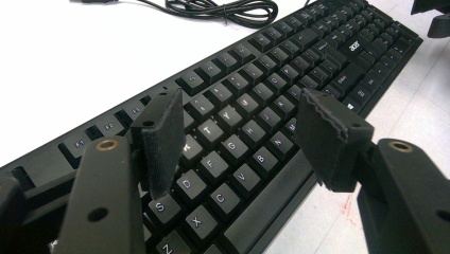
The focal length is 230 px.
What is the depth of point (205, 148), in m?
0.149
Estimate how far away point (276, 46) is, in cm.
21.5
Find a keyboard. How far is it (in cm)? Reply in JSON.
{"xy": [336, 50], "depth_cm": 23.8}
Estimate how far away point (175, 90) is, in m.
0.106
